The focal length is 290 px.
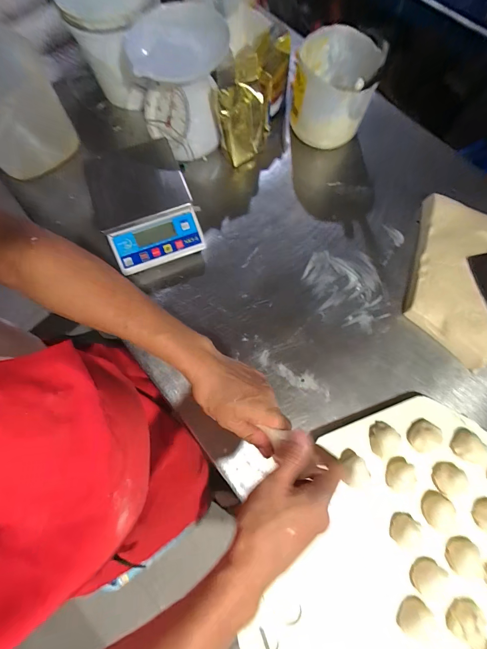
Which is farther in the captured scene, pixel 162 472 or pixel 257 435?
pixel 162 472

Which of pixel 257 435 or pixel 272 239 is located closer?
pixel 257 435

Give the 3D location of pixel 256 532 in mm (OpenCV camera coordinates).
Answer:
(12, 192, 266)

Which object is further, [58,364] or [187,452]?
[187,452]

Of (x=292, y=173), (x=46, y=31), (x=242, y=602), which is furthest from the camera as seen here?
(x=46, y=31)

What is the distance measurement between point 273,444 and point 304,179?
0.60 m

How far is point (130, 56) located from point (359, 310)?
2.238ft

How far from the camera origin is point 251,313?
58.0 cm

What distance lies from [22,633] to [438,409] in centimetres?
58.0

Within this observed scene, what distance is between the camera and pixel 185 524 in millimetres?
592

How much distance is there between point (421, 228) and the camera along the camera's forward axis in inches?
23.81

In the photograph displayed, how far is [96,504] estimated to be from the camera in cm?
26.1

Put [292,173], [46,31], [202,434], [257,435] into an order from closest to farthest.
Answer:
[257,435] → [202,434] → [292,173] → [46,31]

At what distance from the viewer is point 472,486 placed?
471 millimetres

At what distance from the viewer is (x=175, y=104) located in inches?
23.97

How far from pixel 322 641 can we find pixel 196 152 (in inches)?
37.15

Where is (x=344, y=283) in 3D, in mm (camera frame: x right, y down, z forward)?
(206, -83, 594)

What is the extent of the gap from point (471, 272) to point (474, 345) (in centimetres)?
14.0

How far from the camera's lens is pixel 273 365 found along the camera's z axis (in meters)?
0.55

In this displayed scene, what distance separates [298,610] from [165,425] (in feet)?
1.21

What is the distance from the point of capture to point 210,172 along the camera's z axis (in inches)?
26.37

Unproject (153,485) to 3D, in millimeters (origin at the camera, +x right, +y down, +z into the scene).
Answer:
(-166, 297, 533)

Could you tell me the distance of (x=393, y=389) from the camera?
53.8 centimetres
